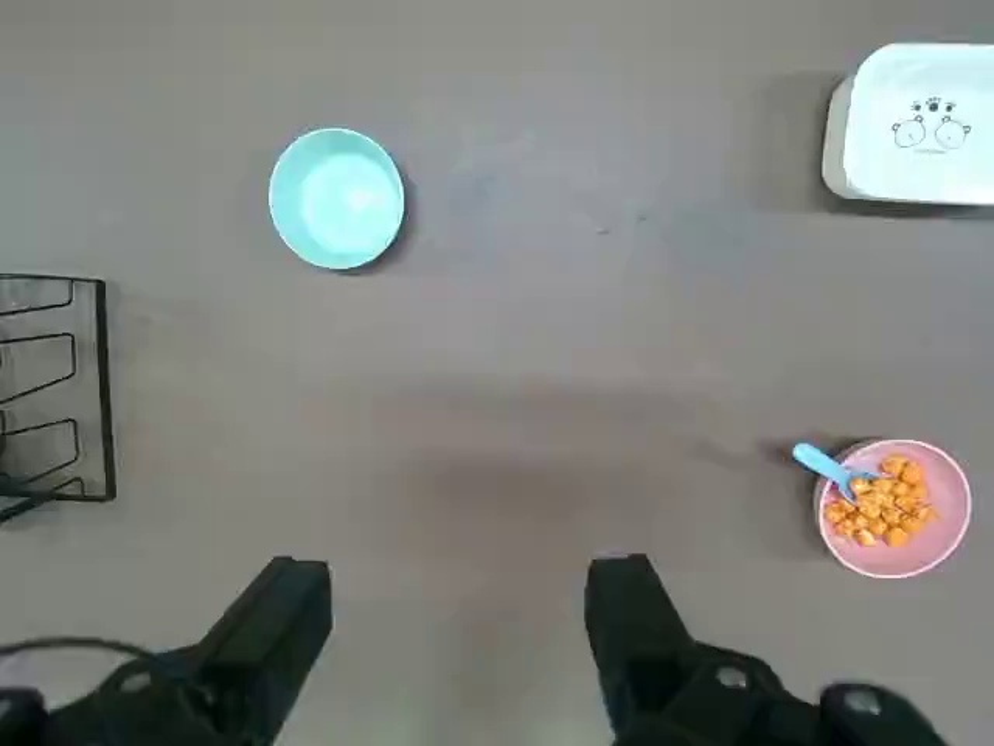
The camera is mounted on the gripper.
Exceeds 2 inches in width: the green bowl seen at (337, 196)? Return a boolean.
True
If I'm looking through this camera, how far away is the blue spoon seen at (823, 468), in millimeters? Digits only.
518
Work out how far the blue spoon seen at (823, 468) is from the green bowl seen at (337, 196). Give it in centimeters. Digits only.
50.2
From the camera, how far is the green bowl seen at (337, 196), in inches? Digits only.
22.1
